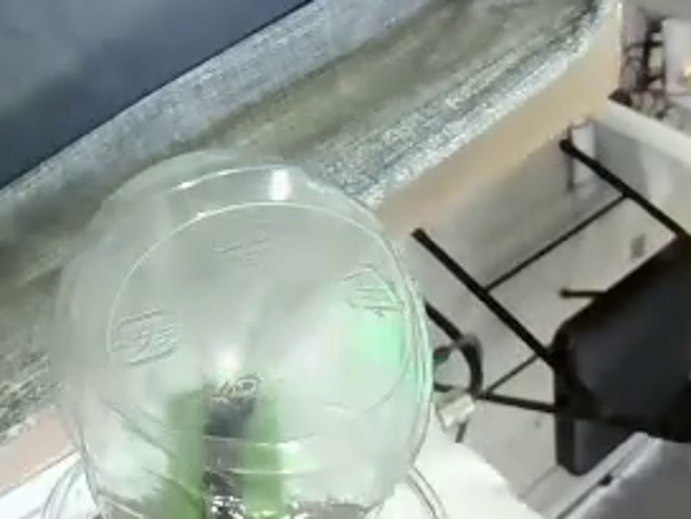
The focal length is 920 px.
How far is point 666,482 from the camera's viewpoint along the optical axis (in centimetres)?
257.2

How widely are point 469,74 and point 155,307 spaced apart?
229 millimetres

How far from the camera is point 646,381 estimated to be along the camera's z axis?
5.796 ft

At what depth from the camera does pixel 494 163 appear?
1.447 feet

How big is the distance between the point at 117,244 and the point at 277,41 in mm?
224

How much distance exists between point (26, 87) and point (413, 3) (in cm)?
15.5

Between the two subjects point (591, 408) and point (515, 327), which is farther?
point (515, 327)

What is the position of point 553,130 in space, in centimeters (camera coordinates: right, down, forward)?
(10.7, -6.4, 45.9)

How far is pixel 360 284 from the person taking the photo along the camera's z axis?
11.2 cm

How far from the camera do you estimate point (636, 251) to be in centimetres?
200.7

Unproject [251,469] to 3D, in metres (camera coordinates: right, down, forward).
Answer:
(-0.010, 0.024, 0.101)

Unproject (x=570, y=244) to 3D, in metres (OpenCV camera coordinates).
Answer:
(0.488, -0.029, 1.942)

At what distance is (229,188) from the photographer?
11.7cm

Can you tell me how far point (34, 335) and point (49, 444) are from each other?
11.1 centimetres

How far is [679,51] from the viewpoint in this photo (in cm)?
205.9

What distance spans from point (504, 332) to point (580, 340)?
37.3 cm

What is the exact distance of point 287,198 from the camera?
4.63 inches

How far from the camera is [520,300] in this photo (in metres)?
1.953
